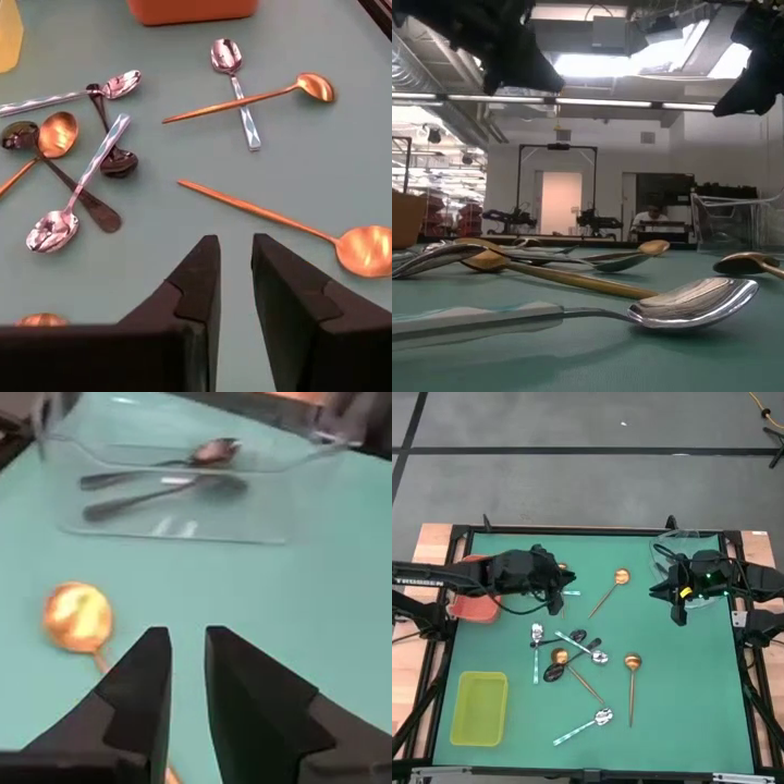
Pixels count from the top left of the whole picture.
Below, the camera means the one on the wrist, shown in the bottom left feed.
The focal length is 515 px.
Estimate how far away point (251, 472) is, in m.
0.553
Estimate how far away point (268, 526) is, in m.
0.488
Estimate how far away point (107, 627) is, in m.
0.389
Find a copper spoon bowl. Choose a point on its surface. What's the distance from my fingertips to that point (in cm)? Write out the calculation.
Where the fingertips would meet: at (183, 647), depth ≈ 11.0 cm
Copper spoon bowl: at (76, 611), depth ≈ 37.9 cm
Forward = object depth - fingertip depth = 37.9 - 11.0 = 26.9 cm
Right of the fingertips ≈ -5.4 cm
Down from the fingertips ≈ 2.1 cm
Total distance = √(forward² + right² + down²) = √(26.9² + (-5.4)² + 2.1²) = 27.5 cm
